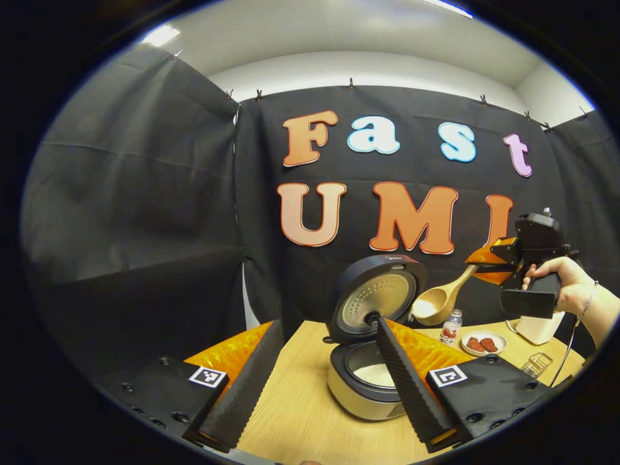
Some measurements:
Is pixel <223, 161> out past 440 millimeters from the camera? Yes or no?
Yes.
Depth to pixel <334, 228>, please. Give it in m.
Approximately 0.841 meters.
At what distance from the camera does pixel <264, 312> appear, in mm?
Approximately 1016 millimeters.
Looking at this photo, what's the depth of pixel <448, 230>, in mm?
Approximately 705 millimeters.
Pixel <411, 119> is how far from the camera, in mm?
Approximately 732 millimeters.
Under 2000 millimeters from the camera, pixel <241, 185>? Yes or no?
Yes.
